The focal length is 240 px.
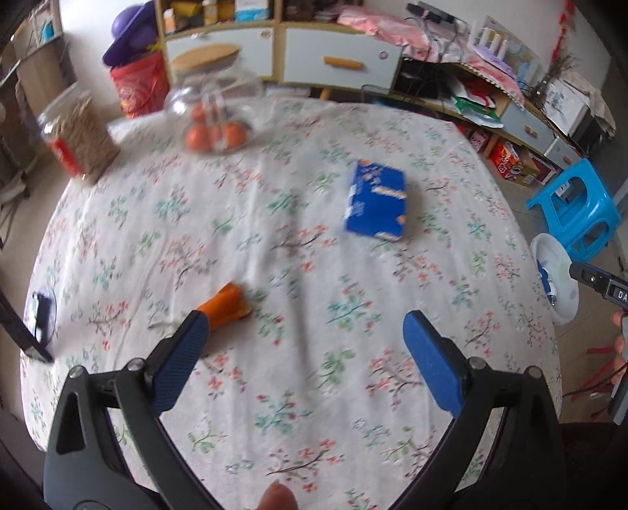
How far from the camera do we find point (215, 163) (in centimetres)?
27.0

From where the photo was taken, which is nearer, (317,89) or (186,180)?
(186,180)

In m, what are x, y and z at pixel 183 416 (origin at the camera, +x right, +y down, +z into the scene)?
(-0.098, 0.137, 0.140)

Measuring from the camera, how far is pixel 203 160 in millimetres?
273

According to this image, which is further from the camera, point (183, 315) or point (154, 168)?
point (154, 168)

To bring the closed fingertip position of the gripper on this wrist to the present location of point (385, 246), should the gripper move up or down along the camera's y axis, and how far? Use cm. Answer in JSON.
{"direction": "up", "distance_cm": 3.5}

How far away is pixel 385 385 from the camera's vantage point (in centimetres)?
17.1

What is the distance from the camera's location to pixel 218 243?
220 millimetres

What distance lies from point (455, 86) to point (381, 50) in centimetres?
41.9

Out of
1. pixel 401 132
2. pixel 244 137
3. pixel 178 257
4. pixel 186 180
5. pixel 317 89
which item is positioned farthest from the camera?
pixel 317 89

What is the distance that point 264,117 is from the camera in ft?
1.060

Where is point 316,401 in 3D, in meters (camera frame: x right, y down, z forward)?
(0.009, 0.122, 0.162)

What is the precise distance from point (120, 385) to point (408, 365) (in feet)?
0.680

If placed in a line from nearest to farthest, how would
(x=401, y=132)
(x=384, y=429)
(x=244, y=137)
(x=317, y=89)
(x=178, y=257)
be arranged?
(x=384, y=429), (x=178, y=257), (x=244, y=137), (x=401, y=132), (x=317, y=89)

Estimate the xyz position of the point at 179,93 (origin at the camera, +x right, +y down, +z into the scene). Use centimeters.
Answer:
(-14.6, -17.8, 21.1)

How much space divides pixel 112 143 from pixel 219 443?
1.371 ft

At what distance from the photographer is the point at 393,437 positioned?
146mm

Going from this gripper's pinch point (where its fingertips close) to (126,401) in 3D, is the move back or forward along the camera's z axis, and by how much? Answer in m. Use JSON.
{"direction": "back", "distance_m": 0.087}

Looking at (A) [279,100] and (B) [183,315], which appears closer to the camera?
(B) [183,315]

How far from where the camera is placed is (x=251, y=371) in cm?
16.7

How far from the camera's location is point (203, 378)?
6.28 inches

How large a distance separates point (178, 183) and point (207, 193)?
0.046 meters

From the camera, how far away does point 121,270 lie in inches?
7.67

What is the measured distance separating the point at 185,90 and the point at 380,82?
0.690 meters

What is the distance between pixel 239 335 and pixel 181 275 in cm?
7.8

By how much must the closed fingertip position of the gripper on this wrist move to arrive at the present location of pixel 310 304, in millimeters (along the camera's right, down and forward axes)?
(5, 15, 72)

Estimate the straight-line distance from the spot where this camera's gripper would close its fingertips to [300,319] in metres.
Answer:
0.068
